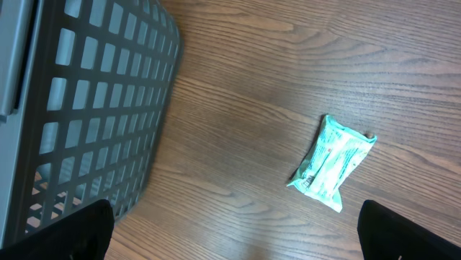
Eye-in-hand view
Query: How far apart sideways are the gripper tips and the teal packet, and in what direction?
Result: 6.2 inches right
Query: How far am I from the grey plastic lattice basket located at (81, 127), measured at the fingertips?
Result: 7.3 inches
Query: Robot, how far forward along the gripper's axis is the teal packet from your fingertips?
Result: 8.8 inches
